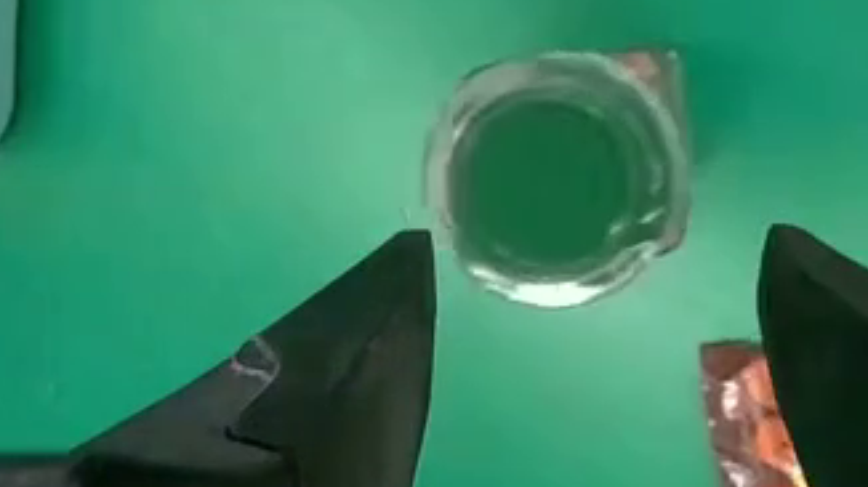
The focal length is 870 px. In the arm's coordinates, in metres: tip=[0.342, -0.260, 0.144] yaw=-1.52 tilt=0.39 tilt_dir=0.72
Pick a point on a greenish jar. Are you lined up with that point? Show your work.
Greenish jar: at (557, 176)
Spot straight below the gripper: (652, 227)
Error right in the picture ≈ -0.016 m
Error up in the picture ≈ 0.008 m
Picture right, in the arm's axes = (cos(yaw), sin(yaw)) = (cos(-1.52), sin(-1.52)) = (0.051, -0.999)
Picture up, in the arm's axes = (-sin(yaw), cos(yaw)) = (0.999, 0.051)
Move = error right × picture right + error up × picture up = -0.016 × (0.051, -0.999) + 0.008 × (0.999, 0.051) = (0.007, 0.016) m
Target = tip + move = (0.342, -0.260) + (0.007, 0.016) = (0.349, -0.244) m
Distance to move = √(0.007² + 0.016²) = 0.017 m
Lined up (within 0.02 m)? 0.017 < 0.02, so yes
